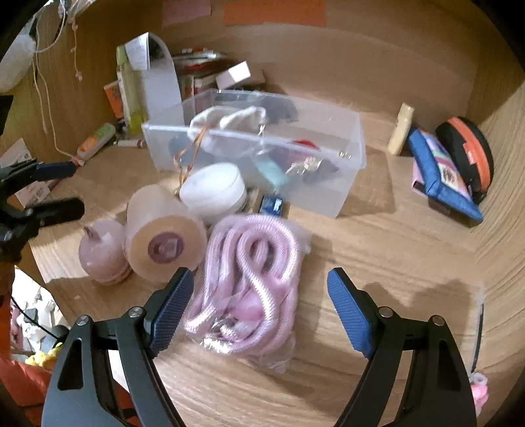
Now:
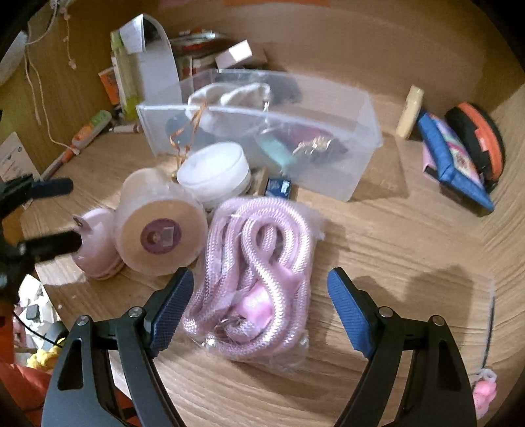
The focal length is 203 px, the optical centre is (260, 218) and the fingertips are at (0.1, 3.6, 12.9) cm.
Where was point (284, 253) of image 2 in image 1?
[274, 265]
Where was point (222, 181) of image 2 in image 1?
[220, 200]
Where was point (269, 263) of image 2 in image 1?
[260, 273]
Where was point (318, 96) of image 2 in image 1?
[312, 115]
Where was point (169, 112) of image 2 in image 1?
[172, 133]
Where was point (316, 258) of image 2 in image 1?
[304, 269]
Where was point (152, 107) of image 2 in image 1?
[157, 127]
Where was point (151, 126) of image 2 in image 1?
[155, 145]
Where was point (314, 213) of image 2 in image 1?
[303, 229]
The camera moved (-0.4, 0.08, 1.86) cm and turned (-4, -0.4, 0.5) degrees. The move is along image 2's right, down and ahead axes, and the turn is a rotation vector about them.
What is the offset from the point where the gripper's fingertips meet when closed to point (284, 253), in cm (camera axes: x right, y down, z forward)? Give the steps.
Same point in image 1: (274, 265)
Lens distortion: small
Corrected for the turn = (274, 265) rotated by (4, 0.4, -0.5) degrees = (276, 250)
Shift in x = 276 - 284 = -8 px, too small to triangulate
Estimated depth ≈ 13.5 cm
Right of the camera = (x - centre x) * depth / focal length = (284 - 260) * 13.5 / 203 = 1.6 cm
Down from the camera = (y - centre y) * depth / focal length = (253 - 218) * 13.5 / 203 = 2.3 cm
Offset = (right, down, depth) - fingertips = (1.6, 2.3, 13.5) - (0.1, 3.6, 12.9) = (1.5, -1.3, 0.6) cm
Would closing now pinch that exact spot? maybe
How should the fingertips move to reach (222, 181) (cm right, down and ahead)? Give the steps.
Same point in image 1: (220, 200)
Lens distortion: small
Corrected for the turn = (220, 200) rotated by (4, 0.4, -0.5) degrees = (221, 186)
Shift in y = 186 - 181 = 5 px, too small to triangulate
Estimated depth ≈ 15.6 cm
Right of the camera = (x - centre x) * depth / focal length = (222 - 260) * 15.6 / 203 = -2.9 cm
Down from the camera = (y - centre y) * depth / focal length = (181 - 218) * 15.6 / 203 = -2.8 cm
Offset = (right, down, depth) - fingertips = (-2.9, -2.8, 15.6) - (0.1, 3.6, 12.9) = (-3.0, -6.4, 2.7) cm
Would closing now pinch that exact spot? no
